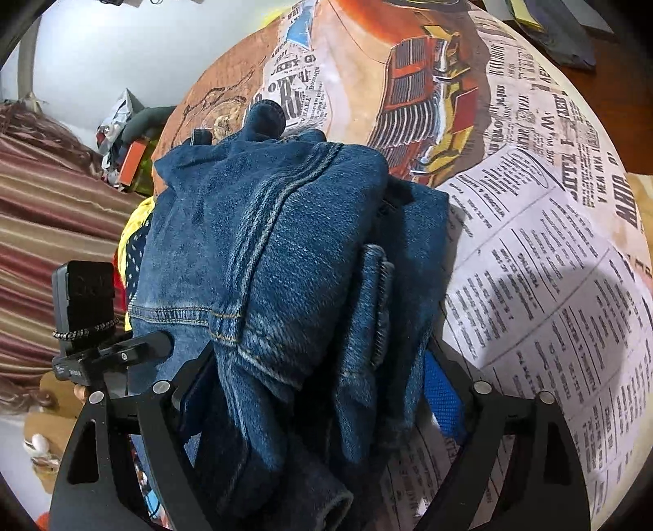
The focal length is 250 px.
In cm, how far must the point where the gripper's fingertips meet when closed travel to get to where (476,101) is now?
21.4

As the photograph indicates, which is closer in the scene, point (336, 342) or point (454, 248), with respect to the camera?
point (336, 342)

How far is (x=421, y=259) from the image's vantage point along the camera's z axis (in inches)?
3.98

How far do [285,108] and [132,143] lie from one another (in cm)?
143.4

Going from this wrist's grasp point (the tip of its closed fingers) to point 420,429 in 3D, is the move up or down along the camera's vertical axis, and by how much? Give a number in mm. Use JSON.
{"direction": "down", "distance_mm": 40}

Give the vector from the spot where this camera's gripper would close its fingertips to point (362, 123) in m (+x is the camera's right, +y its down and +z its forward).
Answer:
(0.041, -0.179, 0.081)

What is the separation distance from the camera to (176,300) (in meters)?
0.135

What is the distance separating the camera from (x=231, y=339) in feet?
0.240

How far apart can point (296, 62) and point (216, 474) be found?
380mm

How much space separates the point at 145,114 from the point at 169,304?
63.90 inches

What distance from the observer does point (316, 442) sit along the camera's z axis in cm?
8.4

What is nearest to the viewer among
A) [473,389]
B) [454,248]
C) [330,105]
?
[473,389]

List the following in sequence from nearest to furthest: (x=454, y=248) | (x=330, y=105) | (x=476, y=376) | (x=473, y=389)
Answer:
(x=473, y=389), (x=476, y=376), (x=454, y=248), (x=330, y=105)

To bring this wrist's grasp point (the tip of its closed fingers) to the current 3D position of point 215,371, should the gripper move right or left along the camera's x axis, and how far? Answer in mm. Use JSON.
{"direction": "left", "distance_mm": 41}

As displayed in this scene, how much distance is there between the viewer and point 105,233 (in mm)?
1371

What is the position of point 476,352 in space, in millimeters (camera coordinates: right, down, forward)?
(71, 36, 92)

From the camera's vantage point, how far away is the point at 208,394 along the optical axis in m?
0.079

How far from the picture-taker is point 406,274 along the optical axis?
100mm

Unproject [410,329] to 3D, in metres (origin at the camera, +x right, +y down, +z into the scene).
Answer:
(0.038, 0.023, 0.096)

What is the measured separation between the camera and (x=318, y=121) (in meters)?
0.239

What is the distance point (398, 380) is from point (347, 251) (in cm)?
5.9

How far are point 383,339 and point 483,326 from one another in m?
0.051

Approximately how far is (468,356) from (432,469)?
0.197ft

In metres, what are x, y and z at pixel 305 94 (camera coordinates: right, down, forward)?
(-0.015, -0.208, 0.243)

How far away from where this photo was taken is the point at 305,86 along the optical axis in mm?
242

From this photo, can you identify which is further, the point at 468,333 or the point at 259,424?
the point at 468,333

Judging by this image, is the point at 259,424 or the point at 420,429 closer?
the point at 259,424
